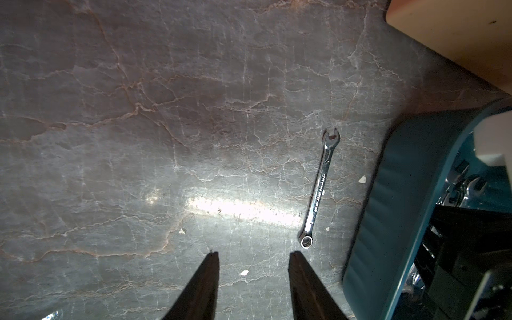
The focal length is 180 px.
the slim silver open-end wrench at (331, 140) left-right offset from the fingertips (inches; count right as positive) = 3.0
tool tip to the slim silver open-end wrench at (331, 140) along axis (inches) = 4.0
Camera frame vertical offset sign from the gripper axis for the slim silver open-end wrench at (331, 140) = up
